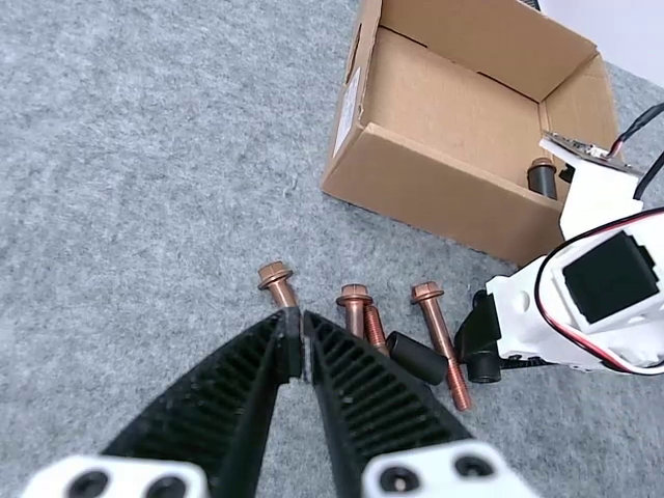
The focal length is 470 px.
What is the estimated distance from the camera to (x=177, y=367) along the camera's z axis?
0.237 meters

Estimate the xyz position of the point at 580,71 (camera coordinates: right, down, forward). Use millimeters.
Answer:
(211, -140, 384)

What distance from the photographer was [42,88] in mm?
284

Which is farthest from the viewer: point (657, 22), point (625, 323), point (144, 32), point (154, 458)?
point (657, 22)

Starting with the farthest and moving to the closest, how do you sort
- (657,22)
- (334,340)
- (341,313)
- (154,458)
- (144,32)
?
(657,22)
(144,32)
(341,313)
(334,340)
(154,458)

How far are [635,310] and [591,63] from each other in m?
0.281

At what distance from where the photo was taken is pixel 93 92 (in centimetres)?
29.2

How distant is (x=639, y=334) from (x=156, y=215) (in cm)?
24.1

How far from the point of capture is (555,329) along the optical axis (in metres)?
0.198

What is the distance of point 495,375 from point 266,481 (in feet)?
0.421

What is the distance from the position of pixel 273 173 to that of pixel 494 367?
0.572ft

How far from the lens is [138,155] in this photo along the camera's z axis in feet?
0.935

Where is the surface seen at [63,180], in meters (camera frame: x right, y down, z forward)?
(-0.145, -0.036, 0.267)

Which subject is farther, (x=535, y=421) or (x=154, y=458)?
(x=535, y=421)

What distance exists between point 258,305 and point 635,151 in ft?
1.263

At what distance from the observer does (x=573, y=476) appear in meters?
0.266

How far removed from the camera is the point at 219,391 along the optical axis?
0.099 metres

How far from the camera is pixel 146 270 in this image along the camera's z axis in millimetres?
257

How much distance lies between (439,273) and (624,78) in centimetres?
35.8

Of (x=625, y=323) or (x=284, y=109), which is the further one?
(x=284, y=109)

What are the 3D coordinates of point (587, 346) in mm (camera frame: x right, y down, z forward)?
(106, 41, 188)

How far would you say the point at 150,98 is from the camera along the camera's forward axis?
11.91 inches
